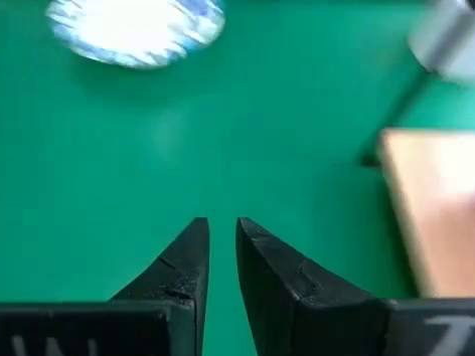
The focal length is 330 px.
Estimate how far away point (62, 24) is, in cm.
35.8
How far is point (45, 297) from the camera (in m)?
0.25
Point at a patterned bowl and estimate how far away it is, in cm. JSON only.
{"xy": [109, 24], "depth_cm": 39.3}
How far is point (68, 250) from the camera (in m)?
0.27
